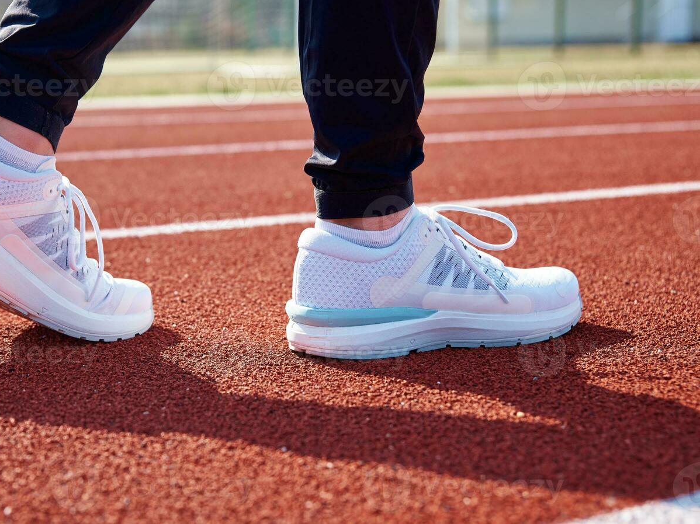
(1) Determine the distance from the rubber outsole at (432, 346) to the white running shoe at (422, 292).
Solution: roughly 56 millimeters
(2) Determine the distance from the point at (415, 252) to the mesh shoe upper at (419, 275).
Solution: roughly 22 millimeters
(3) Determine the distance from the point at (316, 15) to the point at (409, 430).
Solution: roughly 371 millimeters
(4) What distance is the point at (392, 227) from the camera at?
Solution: roughly 1145 millimeters
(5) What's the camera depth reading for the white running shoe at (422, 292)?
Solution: roughly 1161 millimeters
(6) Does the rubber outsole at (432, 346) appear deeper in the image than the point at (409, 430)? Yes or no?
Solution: yes
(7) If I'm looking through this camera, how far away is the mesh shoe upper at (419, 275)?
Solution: roughly 1159 millimeters
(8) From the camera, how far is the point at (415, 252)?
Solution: roughly 1155 millimeters
